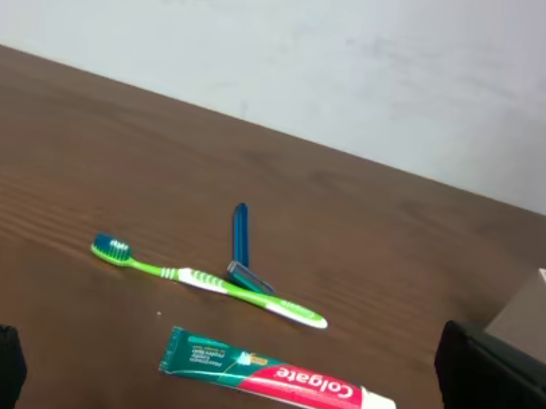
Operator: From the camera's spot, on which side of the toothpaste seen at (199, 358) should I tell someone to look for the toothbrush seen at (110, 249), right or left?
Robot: left
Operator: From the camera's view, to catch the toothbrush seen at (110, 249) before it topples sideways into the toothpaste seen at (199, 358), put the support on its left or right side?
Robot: right
